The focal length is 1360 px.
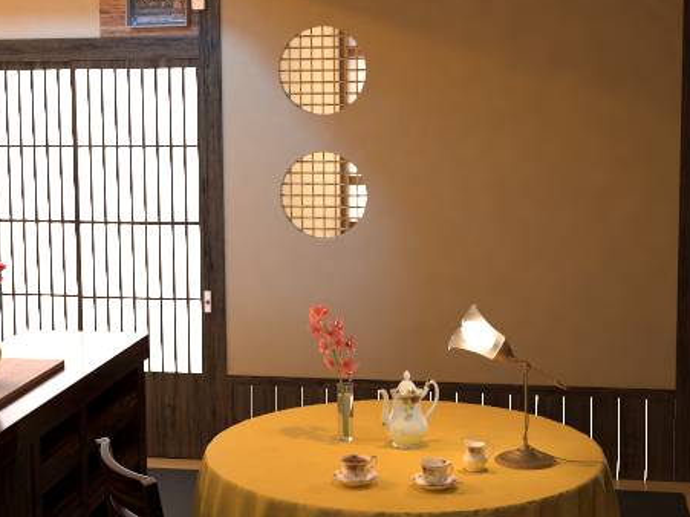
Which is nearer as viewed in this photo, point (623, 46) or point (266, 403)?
point (623, 46)

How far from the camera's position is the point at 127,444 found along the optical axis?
16.2 ft

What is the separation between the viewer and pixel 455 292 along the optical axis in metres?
6.49

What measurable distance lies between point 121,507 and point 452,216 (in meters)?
3.21

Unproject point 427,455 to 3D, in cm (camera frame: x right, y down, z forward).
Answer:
(27, 64, 446)

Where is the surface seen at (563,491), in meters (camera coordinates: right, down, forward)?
(0.65, 0.69, 4.08)

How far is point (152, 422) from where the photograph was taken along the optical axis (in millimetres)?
6830

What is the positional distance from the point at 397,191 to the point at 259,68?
0.89m

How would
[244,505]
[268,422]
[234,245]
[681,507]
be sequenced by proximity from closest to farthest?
[244,505] < [268,422] < [681,507] < [234,245]

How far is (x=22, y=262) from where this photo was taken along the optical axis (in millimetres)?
8865

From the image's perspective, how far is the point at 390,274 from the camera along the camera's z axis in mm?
6519

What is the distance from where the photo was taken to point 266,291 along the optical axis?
662 centimetres

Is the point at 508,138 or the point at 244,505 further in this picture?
the point at 508,138

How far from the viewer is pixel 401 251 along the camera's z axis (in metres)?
6.49

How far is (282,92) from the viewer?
6.47 m

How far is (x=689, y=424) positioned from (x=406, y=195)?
5.54 feet

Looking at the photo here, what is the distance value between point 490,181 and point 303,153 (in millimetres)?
897

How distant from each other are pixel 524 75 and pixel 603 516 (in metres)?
2.61

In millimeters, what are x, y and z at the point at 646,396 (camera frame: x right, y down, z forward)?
(1401, 643, 6407)

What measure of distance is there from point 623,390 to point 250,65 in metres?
2.34

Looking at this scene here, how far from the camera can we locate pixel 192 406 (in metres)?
6.78

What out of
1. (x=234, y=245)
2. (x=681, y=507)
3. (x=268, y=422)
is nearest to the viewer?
(x=268, y=422)

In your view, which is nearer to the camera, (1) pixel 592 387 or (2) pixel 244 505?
(2) pixel 244 505
